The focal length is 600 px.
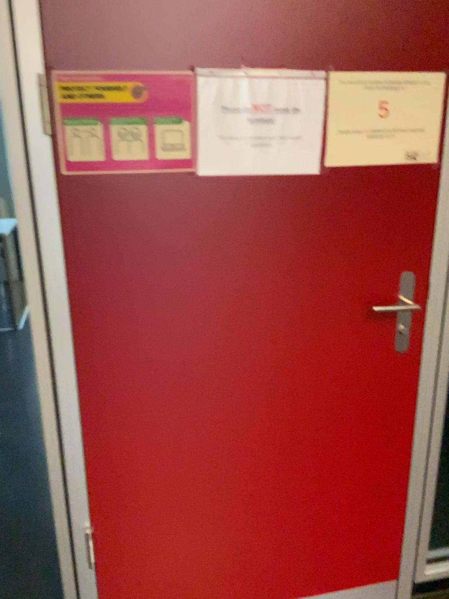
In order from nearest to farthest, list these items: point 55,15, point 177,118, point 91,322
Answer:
point 55,15 < point 177,118 < point 91,322

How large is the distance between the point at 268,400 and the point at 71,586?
757 mm

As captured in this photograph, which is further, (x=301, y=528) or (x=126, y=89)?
(x=301, y=528)

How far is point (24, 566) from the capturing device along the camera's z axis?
2.11 m

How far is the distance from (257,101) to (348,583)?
1.47 metres

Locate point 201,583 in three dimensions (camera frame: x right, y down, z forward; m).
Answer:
(-0.07, 0.84, 1.75)

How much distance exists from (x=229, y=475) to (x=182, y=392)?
30 centimetres

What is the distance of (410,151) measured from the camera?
1.49 meters

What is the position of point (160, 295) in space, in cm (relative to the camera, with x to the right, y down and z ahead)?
(-16, -1, 145)

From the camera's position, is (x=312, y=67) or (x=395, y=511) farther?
(x=395, y=511)

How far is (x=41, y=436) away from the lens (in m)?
2.39

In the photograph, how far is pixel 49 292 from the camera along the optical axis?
1.39 m

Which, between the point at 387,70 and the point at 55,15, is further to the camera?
the point at 387,70

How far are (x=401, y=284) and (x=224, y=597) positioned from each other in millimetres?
1066

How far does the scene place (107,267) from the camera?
4.60 feet

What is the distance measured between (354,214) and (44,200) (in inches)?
29.6

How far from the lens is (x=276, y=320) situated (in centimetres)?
154

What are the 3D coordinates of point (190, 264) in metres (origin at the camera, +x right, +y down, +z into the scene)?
(-0.08, -0.08, 1.45)

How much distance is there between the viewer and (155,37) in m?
1.28

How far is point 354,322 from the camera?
1.60 metres

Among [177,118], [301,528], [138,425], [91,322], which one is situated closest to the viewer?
[177,118]

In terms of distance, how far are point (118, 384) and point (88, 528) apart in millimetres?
423

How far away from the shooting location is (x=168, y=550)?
168 centimetres
